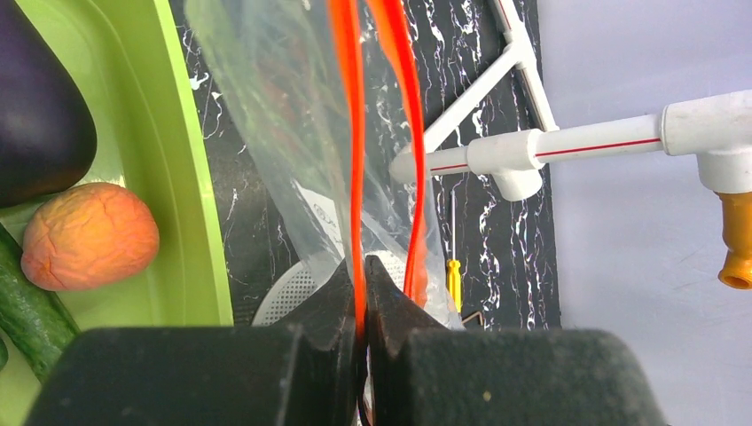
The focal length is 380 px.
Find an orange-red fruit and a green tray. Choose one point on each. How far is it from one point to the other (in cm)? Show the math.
Orange-red fruit: pixel (92, 232), depth ≈ 20.6 cm
Green tray: pixel (111, 37), depth ≈ 25.0 cm
Gap across the image ≈ 12.9 cm
Depth gap = 25.0 - 20.6 = 4.4 cm
Straight-line distance = sqrt(gap across the image^2 + depth gap^2) = sqrt(12.9^2 + 4.4^2) = 13.6 cm
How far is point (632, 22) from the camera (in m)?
0.659
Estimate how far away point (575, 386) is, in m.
0.030
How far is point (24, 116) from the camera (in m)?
0.184
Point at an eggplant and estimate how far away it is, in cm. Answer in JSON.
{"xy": [48, 130], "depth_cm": 19.1}
